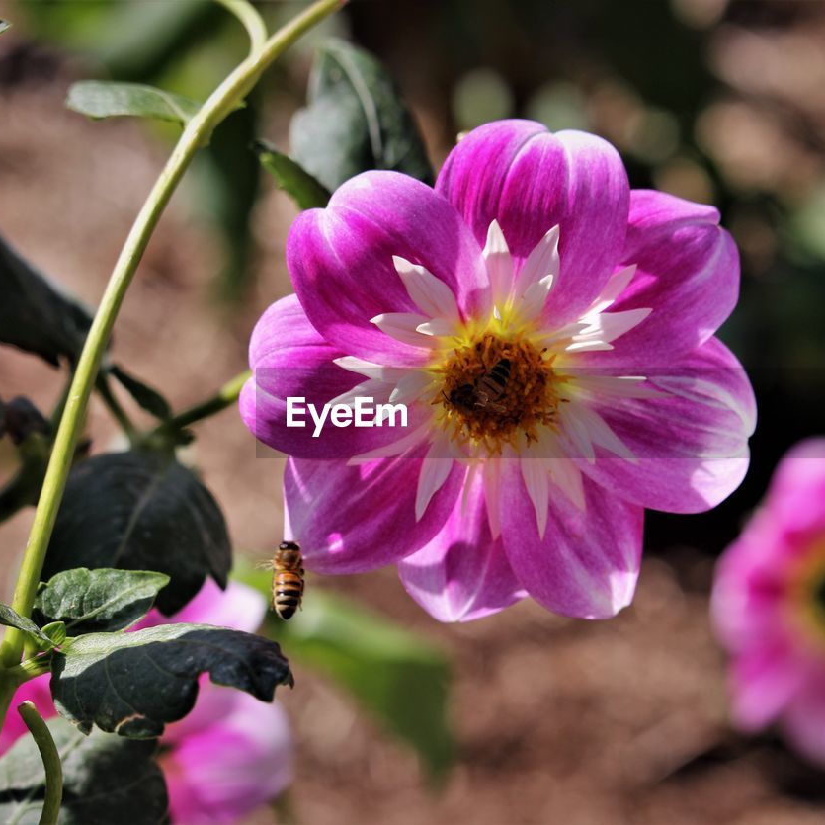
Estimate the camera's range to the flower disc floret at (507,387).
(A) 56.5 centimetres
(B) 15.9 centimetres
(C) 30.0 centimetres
(C) 30.0 centimetres
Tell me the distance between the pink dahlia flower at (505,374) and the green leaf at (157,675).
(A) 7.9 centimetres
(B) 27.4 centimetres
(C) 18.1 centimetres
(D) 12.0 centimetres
(A) 7.9 centimetres
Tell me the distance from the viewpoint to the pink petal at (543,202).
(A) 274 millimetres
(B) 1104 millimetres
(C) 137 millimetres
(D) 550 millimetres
(A) 274 millimetres
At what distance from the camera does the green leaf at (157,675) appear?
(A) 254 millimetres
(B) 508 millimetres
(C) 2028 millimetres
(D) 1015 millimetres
(A) 254 millimetres
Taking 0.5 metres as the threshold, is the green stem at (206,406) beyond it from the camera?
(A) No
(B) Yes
(A) No
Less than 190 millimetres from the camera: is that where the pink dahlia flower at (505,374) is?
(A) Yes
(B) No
(B) No
